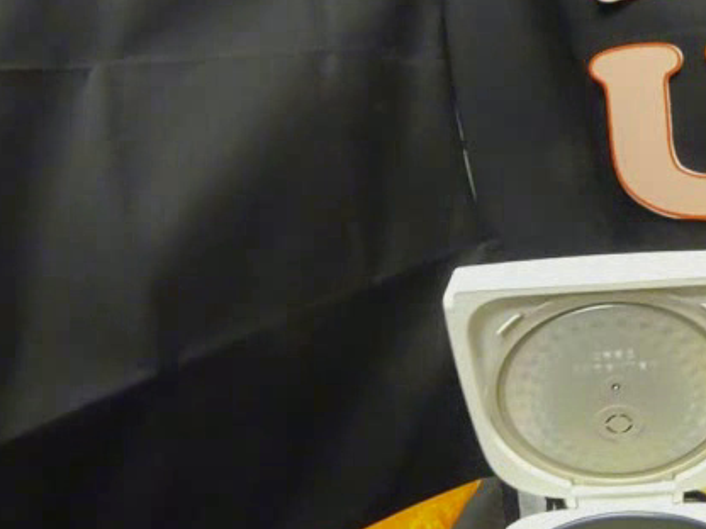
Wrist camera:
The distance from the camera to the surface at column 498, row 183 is 41 in.
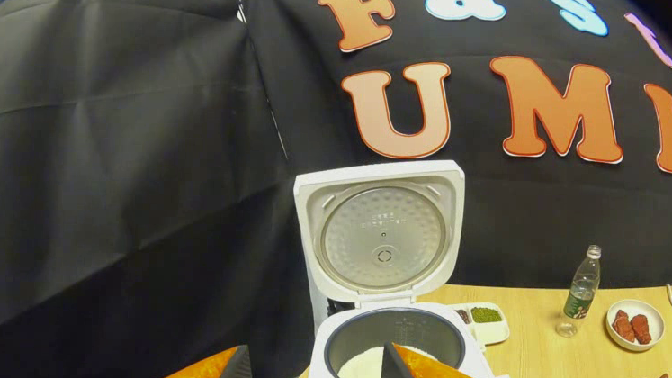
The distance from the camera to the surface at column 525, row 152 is 25 in.
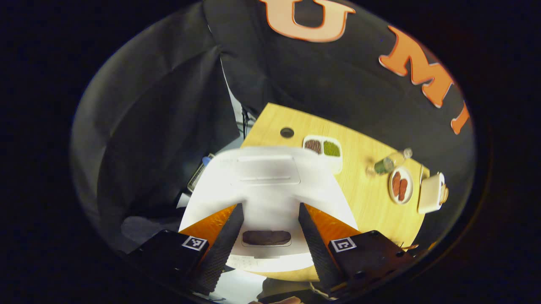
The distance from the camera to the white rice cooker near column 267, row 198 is 7 in.
